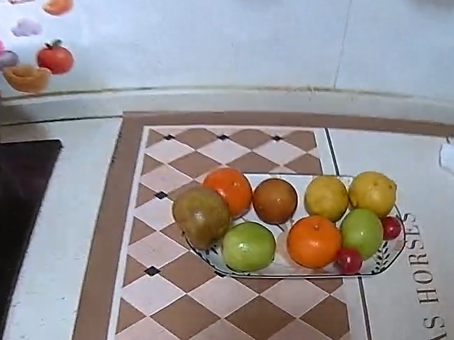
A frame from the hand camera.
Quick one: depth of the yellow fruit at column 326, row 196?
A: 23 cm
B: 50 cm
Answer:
B: 50 cm
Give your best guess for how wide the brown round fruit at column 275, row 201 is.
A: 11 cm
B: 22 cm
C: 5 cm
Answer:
C: 5 cm
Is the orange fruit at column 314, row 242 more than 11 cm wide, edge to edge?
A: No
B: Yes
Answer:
A: No
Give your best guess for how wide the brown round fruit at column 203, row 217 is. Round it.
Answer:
5 cm
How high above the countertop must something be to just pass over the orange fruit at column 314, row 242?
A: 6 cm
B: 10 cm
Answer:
A: 6 cm
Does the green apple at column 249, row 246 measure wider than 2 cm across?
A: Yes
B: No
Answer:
A: Yes
